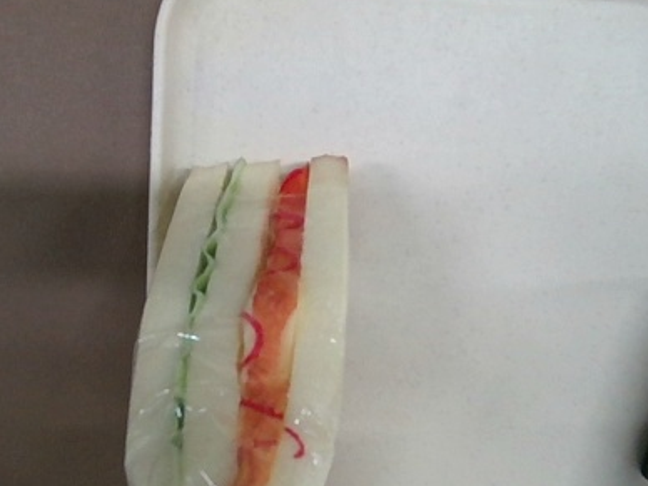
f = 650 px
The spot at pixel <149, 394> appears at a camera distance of 140 mm.
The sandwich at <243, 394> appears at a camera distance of 136 mm.
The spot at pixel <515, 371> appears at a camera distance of 219 mm.
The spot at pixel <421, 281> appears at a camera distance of 213 mm.
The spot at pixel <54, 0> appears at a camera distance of 199 mm.
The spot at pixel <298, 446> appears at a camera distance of 131 mm.
